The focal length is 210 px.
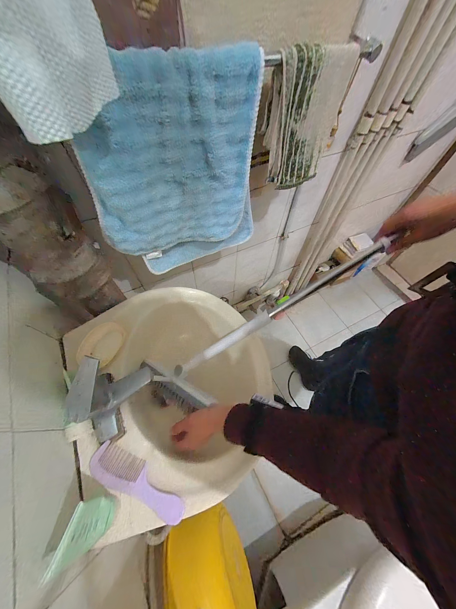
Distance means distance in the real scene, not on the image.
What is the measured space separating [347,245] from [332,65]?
3.291 ft

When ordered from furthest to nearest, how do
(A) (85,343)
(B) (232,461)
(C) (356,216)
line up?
(C) (356,216) → (A) (85,343) → (B) (232,461)

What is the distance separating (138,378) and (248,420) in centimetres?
22.8

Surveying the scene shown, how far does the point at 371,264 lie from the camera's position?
1.400m

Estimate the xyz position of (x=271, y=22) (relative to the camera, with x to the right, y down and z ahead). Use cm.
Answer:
(6.6, -43.2, 31.6)

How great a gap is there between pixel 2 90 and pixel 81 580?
561mm

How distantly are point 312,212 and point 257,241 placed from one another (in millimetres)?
263

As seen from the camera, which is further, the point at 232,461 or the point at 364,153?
the point at 364,153

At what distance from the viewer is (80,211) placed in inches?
18.78

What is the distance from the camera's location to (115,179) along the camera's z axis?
32.6cm

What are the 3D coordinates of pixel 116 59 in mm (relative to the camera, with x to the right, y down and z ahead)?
(-131, -287, 242)

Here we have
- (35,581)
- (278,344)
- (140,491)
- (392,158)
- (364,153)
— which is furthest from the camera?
(278,344)

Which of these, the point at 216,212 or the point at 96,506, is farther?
the point at 216,212

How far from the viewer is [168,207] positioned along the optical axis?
423mm

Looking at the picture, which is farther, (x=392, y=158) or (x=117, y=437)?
(x=392, y=158)

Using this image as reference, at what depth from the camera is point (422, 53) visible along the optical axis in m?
0.496

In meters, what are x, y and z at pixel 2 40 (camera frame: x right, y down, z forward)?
(-0.143, -0.166, 0.130)

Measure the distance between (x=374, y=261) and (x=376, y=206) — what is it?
0.439m

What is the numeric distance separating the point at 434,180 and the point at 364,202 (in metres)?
0.332

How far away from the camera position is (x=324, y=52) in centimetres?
33.5

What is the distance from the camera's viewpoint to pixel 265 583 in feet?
2.444

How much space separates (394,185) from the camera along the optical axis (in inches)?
38.34

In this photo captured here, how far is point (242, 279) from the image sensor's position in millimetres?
1050
